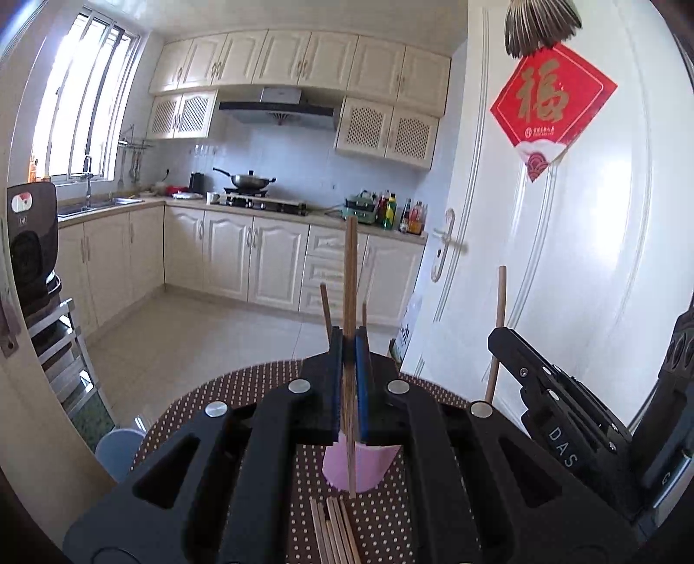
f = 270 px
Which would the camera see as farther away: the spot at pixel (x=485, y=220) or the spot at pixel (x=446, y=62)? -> spot at pixel (x=446, y=62)
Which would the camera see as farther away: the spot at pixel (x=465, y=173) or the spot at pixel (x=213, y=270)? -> spot at pixel (x=213, y=270)
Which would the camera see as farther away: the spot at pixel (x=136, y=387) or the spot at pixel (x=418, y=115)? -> spot at pixel (x=418, y=115)
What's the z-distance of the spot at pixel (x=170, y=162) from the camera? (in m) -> 2.01
